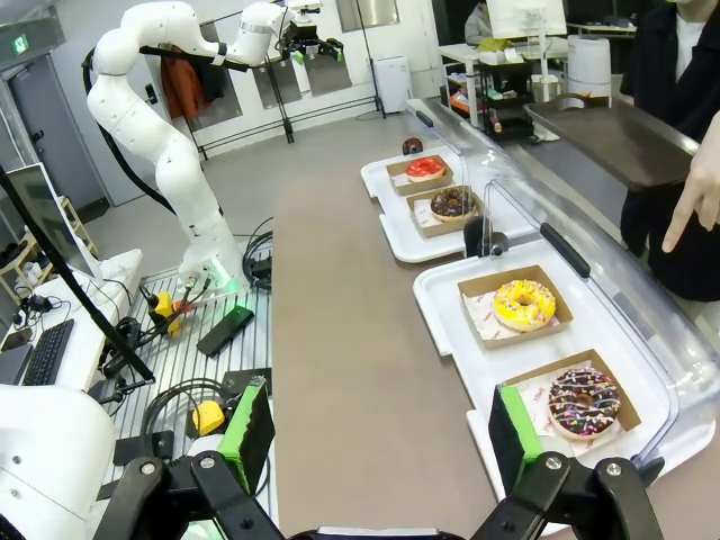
<question>If you stretched a string from the surface at (75, 327) straight to the surface at (383, 55), how long would it be? Tell me briefly.</question>
<answer>I'd say 382.6 cm.</answer>
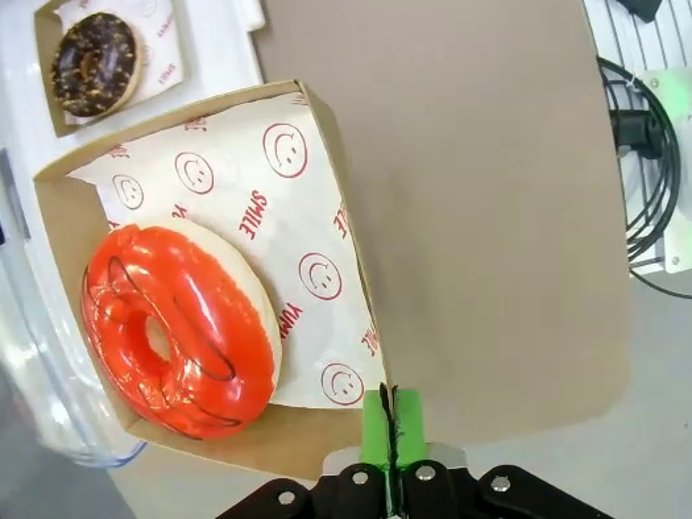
<question>If you stretched a string from the surface at (431, 37) straight to the surface at (166, 505), how long would it be? Tell me briefly.</question>
<answer>I'd say 203.9 cm.</answer>
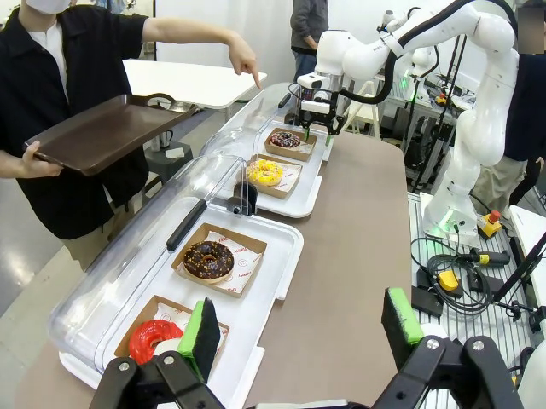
<question>If you stretched a string from the surface at (437, 187) straight to the surface at (496, 116), how long would it be? Tell me briefly.</question>
<answer>I'd say 182.5 cm.</answer>
